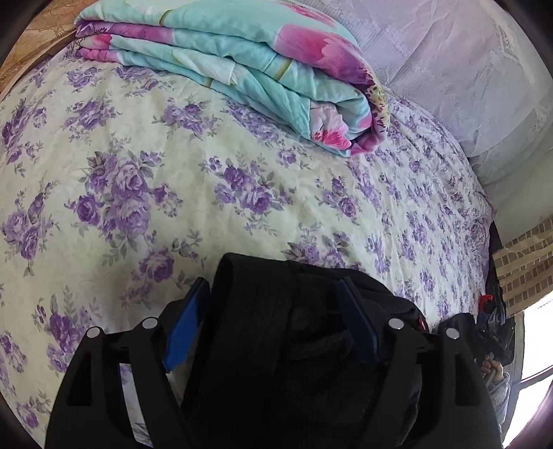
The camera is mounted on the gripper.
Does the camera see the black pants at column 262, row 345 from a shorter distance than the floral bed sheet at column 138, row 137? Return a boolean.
true
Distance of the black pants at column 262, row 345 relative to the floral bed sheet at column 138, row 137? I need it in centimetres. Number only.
15.2
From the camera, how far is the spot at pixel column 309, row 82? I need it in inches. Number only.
6.6
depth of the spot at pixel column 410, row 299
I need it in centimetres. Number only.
21.4
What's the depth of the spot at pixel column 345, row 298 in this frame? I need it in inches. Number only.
4.0
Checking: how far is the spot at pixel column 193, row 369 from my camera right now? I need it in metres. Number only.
0.084
